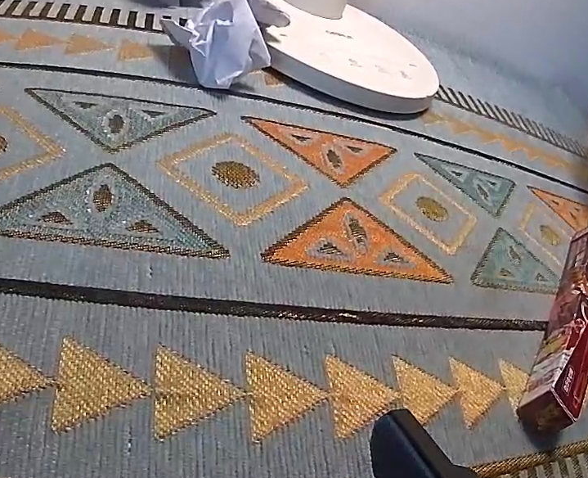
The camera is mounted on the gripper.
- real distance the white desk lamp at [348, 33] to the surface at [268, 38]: 8 cm
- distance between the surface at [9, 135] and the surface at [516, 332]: 23 cm
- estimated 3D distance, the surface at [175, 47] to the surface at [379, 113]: 12 cm
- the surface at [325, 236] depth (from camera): 20 cm
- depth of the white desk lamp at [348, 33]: 33 cm
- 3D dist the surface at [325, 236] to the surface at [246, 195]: 3 cm
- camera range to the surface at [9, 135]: 17 cm
